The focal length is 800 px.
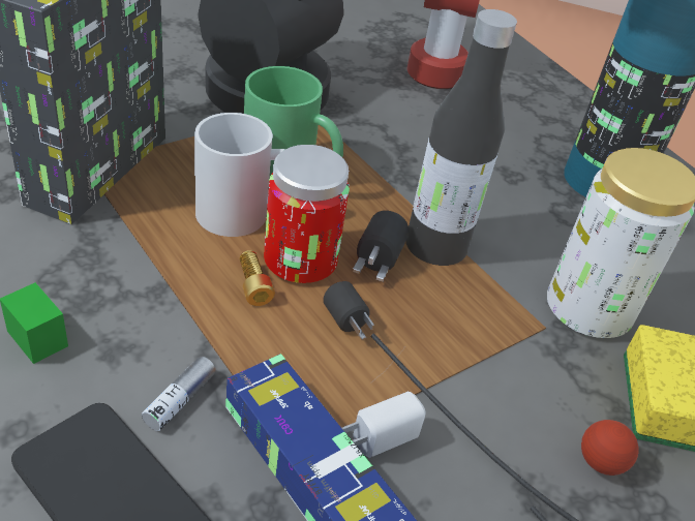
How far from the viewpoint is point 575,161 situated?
85.7cm

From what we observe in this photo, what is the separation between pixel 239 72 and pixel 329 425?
0.450 m

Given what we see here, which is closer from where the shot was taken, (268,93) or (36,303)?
(36,303)

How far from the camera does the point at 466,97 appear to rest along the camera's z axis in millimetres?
643

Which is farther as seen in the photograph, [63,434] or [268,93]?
[268,93]

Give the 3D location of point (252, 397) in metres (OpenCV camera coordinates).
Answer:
(-0.067, 0.097, 0.564)

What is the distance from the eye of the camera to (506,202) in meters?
0.835

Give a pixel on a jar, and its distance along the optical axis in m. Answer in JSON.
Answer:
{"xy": [622, 241], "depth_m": 0.629}

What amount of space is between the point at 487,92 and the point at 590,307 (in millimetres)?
200

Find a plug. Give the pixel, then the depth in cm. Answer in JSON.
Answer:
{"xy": [348, 308], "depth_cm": 65.2}

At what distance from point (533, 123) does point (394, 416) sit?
509 mm

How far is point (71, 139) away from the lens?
2.230 ft

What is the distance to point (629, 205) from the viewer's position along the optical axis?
0.613 metres

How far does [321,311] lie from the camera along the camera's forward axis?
68.4 centimetres

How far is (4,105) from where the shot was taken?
26.13 inches

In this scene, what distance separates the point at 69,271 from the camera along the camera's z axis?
0.684m

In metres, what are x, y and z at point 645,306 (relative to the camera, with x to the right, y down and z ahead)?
(0.273, 0.042, 0.744)

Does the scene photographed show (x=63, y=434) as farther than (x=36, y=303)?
No

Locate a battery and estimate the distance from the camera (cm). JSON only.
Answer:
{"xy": [178, 393], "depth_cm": 58.3}

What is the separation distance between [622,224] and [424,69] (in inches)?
16.72
